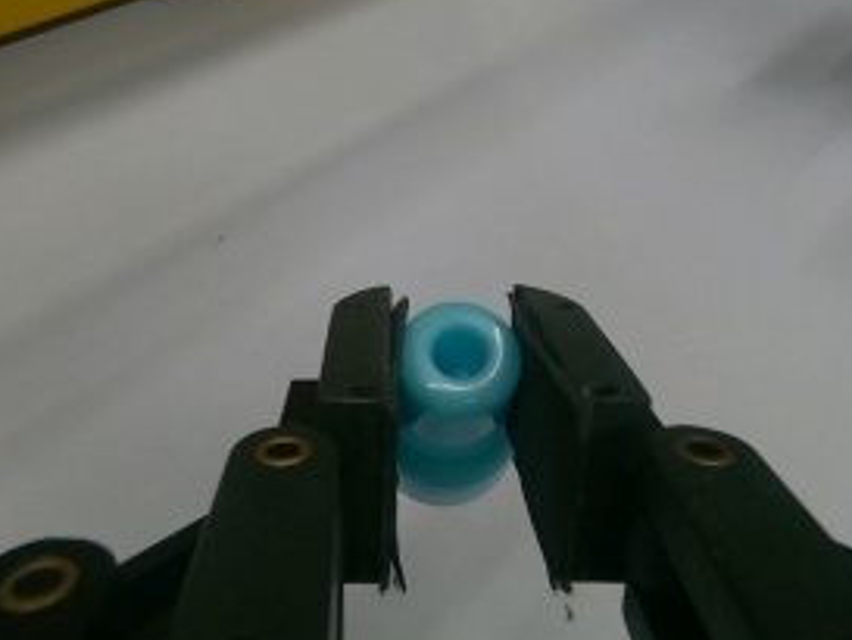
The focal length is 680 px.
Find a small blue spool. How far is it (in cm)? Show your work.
Pixel: (460, 363)
Opposite edges: (460, 304), (460, 501)
Size in the image = 501 − 304 = 197 px
Physical size ≈ 2.8 cm
Depth = focal length × physical size ÷ size in the image = 680 × 2.8 ÷ 197 = 9.7 cm
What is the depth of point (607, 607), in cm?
16.3
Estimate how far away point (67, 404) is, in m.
0.17
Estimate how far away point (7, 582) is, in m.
0.06
